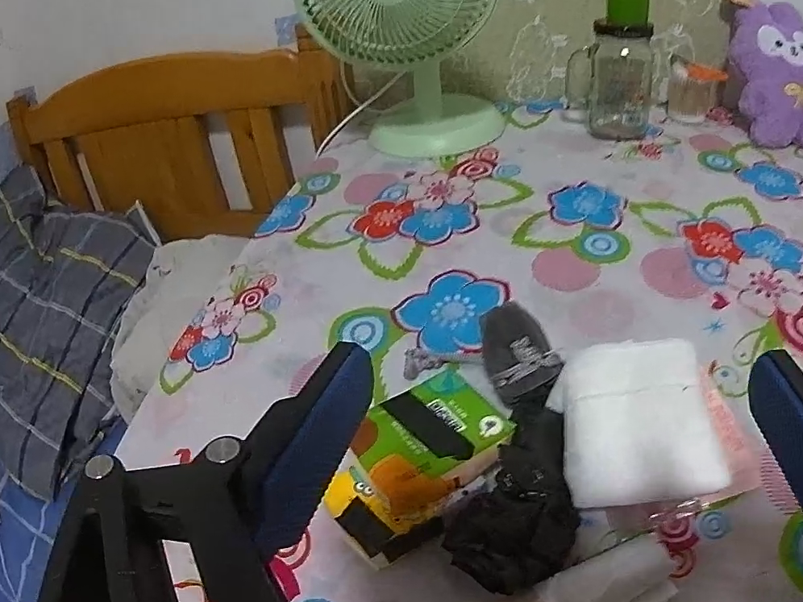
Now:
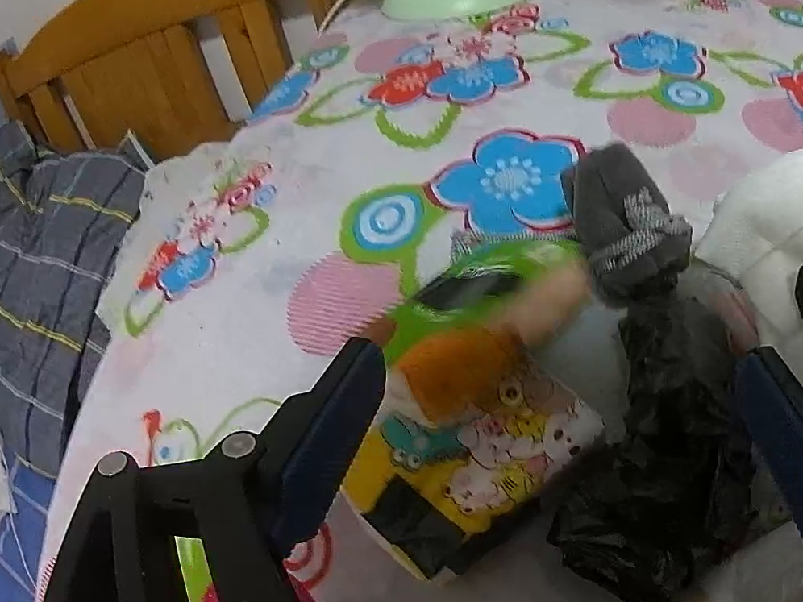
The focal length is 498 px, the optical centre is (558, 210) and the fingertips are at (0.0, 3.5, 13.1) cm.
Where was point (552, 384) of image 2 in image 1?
[457, 455]
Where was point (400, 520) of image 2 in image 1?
[356, 522]
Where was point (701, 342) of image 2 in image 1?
[544, 438]
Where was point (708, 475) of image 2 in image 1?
[537, 517]
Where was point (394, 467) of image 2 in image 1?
[356, 492]
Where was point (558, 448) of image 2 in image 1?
[455, 490]
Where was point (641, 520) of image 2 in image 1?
[496, 537]
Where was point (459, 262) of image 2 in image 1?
[409, 373]
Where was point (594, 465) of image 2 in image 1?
[473, 503]
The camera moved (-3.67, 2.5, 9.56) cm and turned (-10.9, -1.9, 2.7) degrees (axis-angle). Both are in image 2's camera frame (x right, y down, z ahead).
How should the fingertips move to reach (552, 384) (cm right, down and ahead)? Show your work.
Match in image 1: (457, 455)
Lens distortion: too large to triangulate
Estimated depth ~ 14.7 cm
Right of the camera ~ -0.2 cm
Down from the camera ~ 5.4 cm
Offset = (right, down, depth) - fingertips = (-0.2, 5.4, 14.7) - (0.0, 3.5, 13.1) = (-0.2, 1.9, 1.6) cm
Between the fingers? no
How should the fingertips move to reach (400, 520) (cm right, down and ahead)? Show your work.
Match in image 1: (356, 522)
Lens distortion: too large to triangulate
Estimated depth ~ 11.3 cm
Right of the camera ~ -4.4 cm
Down from the camera ~ 8.6 cm
Offset = (right, down, depth) - fingertips = (-4.4, 8.6, 11.3) - (0.0, 3.5, 13.1) = (-4.4, 5.1, -1.8) cm
Between the fingers? no
